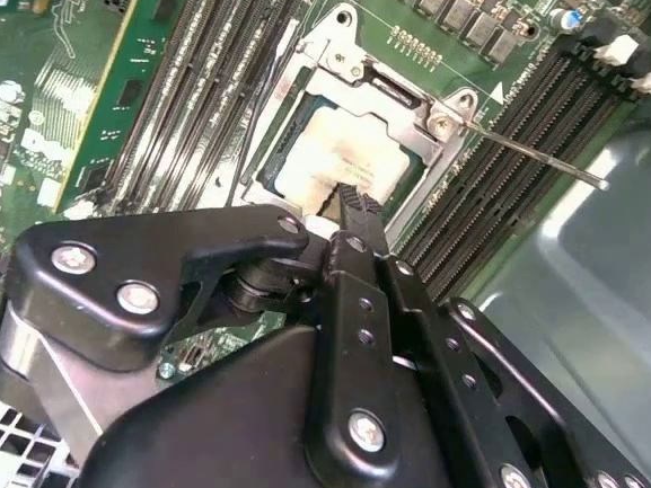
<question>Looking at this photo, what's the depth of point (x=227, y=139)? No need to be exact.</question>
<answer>7 in.</answer>
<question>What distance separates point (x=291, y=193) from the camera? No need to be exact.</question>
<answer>7 in.</answer>
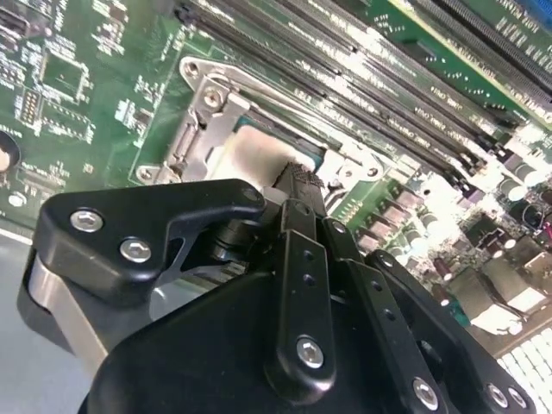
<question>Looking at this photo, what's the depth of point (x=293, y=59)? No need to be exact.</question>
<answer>5 in.</answer>
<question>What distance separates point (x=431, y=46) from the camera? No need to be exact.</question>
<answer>4 in.</answer>
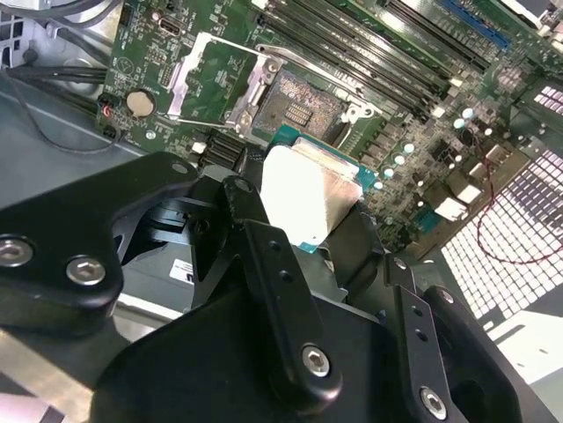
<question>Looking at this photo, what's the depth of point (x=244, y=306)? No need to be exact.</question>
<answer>3 in.</answer>
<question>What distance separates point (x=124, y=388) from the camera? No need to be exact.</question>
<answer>2 in.</answer>
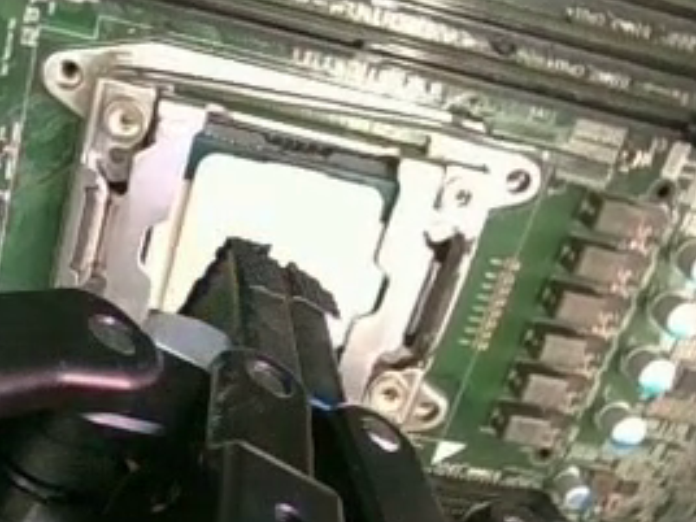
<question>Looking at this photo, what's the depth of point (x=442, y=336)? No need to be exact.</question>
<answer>9 in.</answer>
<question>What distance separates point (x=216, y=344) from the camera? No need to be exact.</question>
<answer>5 in.</answer>
